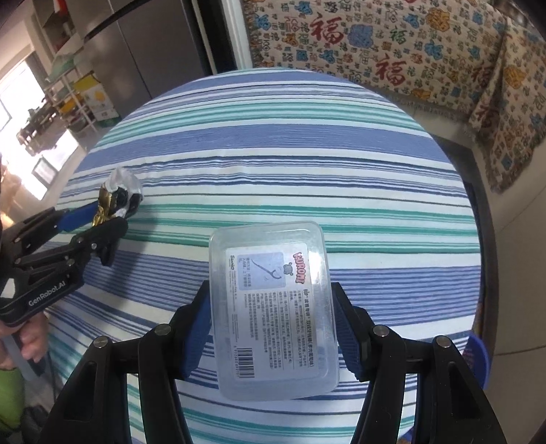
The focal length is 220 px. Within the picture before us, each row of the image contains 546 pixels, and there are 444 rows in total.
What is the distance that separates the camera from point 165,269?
0.602 feet

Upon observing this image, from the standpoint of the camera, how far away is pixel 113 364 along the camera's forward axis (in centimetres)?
5.2

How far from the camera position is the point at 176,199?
0.747ft

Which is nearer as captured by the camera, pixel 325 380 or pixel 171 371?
pixel 171 371

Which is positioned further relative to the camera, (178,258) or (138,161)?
(138,161)

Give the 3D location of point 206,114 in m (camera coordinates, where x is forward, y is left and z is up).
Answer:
(0.309, 0.103, 0.167)

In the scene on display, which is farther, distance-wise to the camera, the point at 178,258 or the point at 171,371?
the point at 178,258

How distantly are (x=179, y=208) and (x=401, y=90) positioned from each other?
33.51 inches

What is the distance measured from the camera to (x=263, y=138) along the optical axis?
0.26 m

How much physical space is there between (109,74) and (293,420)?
5.174 feet

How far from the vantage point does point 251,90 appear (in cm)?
33.5

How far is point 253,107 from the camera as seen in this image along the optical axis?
302mm

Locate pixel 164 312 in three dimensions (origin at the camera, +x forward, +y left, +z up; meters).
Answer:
(0.163, 0.092, -0.076)

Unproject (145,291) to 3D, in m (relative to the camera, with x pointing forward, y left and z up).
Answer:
(0.174, 0.117, -0.063)

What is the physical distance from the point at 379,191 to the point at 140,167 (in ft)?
0.98

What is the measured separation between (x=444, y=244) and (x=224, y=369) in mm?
214

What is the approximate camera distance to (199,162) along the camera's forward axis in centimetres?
25.2

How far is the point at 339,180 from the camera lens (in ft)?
0.72

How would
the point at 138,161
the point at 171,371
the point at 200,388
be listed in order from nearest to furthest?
the point at 171,371, the point at 200,388, the point at 138,161

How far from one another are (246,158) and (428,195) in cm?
20.9

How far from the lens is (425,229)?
181 mm

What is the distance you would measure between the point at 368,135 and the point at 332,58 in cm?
61.3

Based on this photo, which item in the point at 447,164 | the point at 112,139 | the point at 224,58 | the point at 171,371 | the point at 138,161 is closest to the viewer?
the point at 171,371
